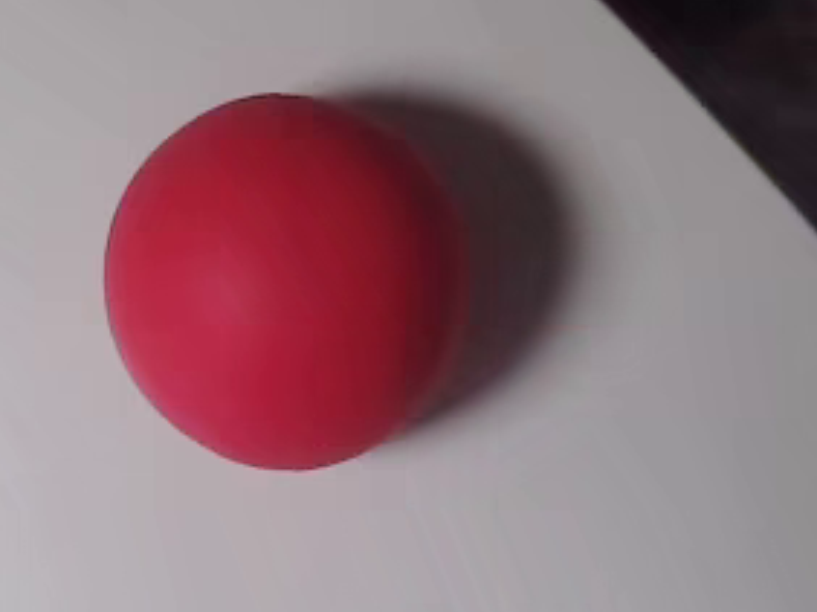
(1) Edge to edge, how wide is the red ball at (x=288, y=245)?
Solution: ~5.7 cm.
